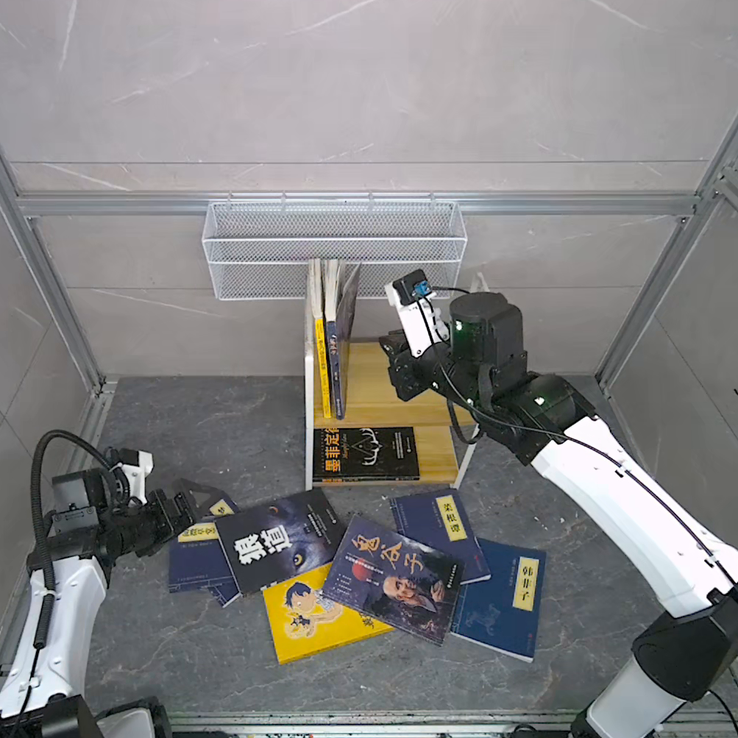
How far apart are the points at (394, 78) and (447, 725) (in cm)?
96.7
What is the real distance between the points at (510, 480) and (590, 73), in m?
0.688
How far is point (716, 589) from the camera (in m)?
0.431
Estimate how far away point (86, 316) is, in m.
1.139
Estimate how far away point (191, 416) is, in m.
1.166
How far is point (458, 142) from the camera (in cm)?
87.6
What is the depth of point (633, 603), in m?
0.904
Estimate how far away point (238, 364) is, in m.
1.254
